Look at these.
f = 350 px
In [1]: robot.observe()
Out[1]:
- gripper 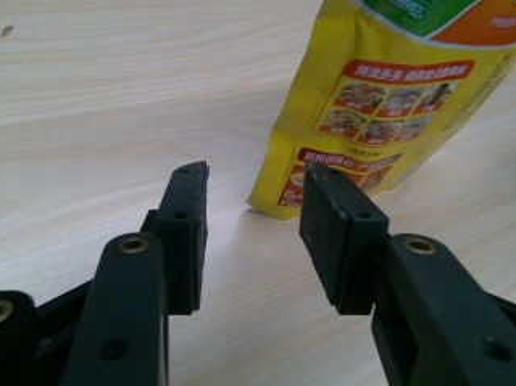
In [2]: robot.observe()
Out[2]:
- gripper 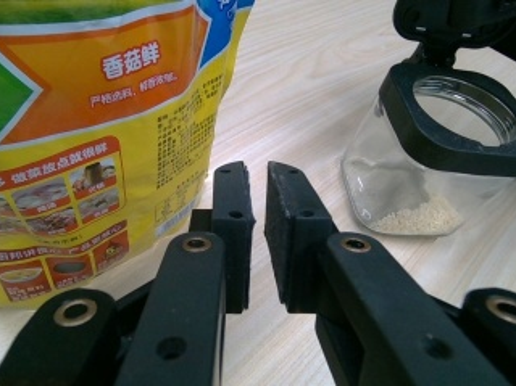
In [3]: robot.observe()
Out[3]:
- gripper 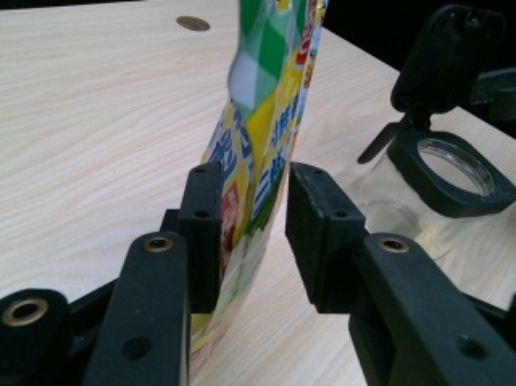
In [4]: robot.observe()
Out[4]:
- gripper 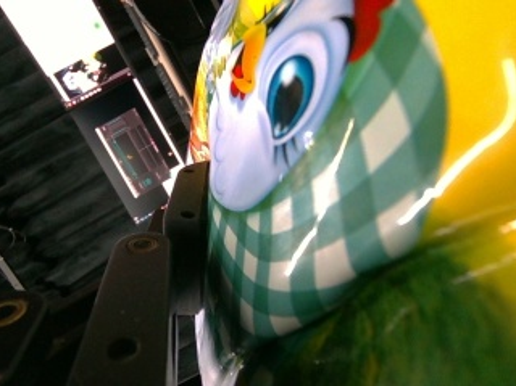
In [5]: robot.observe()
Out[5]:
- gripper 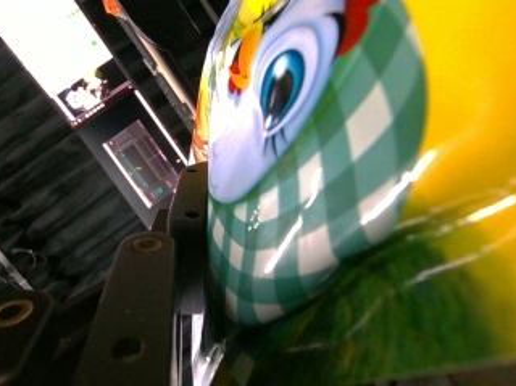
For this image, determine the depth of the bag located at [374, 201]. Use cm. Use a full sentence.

From where the picture was taken, the bag located at [374, 201] is about 5.7 cm away.

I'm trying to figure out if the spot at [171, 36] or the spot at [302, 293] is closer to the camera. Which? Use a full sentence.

Looking at the spot at [171, 36] and the spot at [302, 293], the camera sits closer to the spot at [302, 293].

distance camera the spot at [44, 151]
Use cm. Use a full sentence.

The spot at [44, 151] sits 199.6 cm from the camera.

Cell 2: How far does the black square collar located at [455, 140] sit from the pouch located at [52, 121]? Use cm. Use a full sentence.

Taking depth into account, the pouch located at [52, 121] and the black square collar located at [455, 140] are 17.6 cm apart.

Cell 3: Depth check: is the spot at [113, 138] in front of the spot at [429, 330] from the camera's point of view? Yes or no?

no

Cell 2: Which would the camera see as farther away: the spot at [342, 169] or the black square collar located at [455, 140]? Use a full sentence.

Of the spot at [342, 169] and the black square collar located at [455, 140], the one farther from the camera is the spot at [342, 169].

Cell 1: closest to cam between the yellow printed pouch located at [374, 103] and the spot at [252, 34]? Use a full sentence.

Weighing the yellow printed pouch located at [374, 103] against the spot at [252, 34] for camera distance, the nearer is the yellow printed pouch located at [374, 103].

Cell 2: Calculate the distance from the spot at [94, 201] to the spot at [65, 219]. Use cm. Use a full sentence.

The distance of the spot at [94, 201] from the spot at [65, 219] is about 1.1 cm.

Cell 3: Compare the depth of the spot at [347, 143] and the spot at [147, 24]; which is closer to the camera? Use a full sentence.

Checking the spot at [347, 143] against the spot at [147, 24], the one with less depth is the spot at [347, 143].

